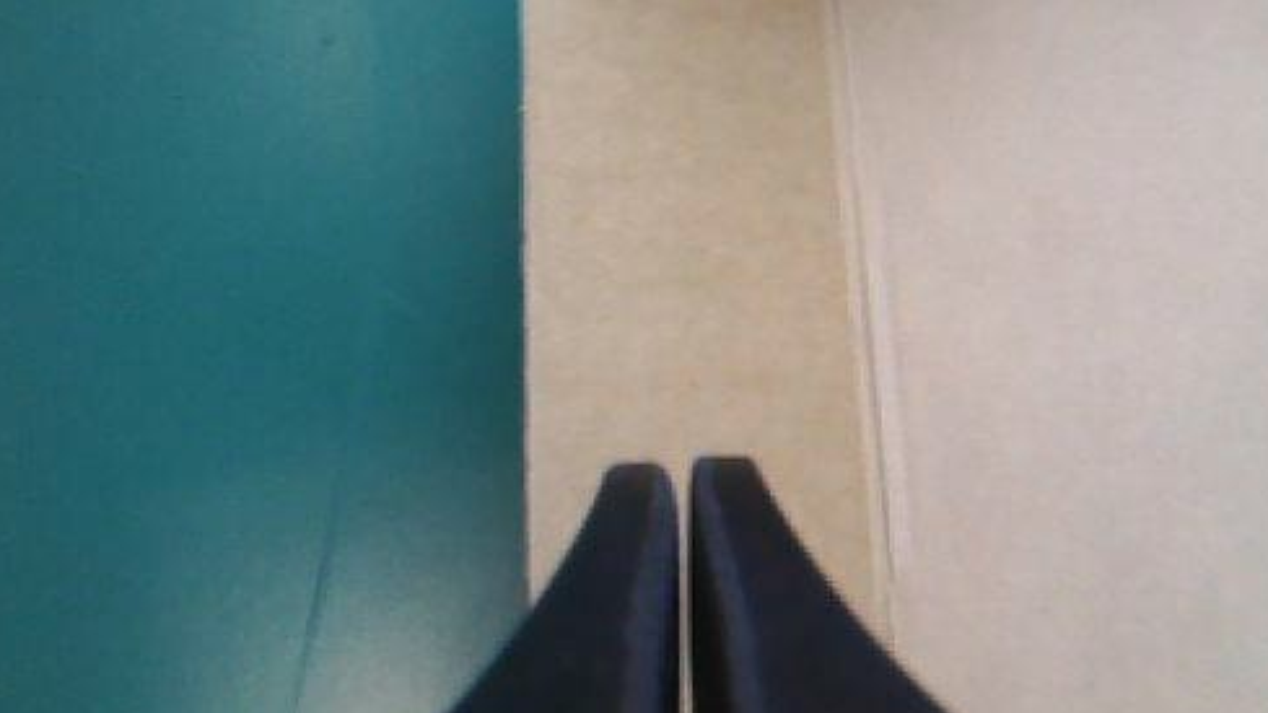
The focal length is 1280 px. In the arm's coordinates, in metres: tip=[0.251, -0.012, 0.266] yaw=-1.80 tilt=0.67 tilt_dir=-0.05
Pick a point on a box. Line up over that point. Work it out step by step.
Box: pixel (1069, 229)
Going straight down, the gripper lands at: (801, 582)
Error right in the picture ≈ 0.071 m
Error up in the picture ≈ 0.082 m
Picture right, in the arm's axes = (cos(yaw), sin(yaw)) = (cos(-1.80), sin(-1.80)) = (-0.227, -0.974)
Picture up, in the arm's axes = (-sin(yaw), cos(yaw)) = (0.974, -0.227)
Move = error right · picture right + error up · picture up = 0.071 · (-0.227, -0.974) + 0.082 · (0.974, -0.227) = (0.064, -0.088) m
Target = tip + move = (0.251, -0.012) + (0.064, -0.088) = (0.315, -0.100) m
Distance to move = √(0.064² + (-0.088)²) = 0.109 m
Lined up before the move (within 0.02 m)? 0.109 ≥ 0.02, so no
